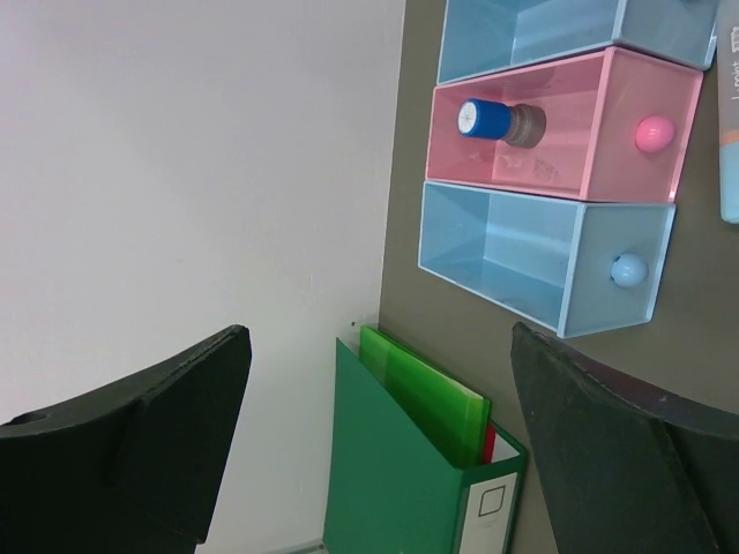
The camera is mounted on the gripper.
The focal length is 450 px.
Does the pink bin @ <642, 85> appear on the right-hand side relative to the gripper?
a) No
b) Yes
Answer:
b) Yes
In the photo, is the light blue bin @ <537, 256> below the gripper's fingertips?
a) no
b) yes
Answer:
a) no
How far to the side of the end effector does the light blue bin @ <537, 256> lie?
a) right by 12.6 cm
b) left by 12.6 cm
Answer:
a) right by 12.6 cm
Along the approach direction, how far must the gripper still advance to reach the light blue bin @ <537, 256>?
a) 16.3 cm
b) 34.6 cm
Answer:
a) 16.3 cm
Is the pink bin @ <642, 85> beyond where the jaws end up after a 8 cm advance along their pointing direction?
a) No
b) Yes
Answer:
b) Yes
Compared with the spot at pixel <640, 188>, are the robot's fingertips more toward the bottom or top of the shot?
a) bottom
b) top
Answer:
a) bottom
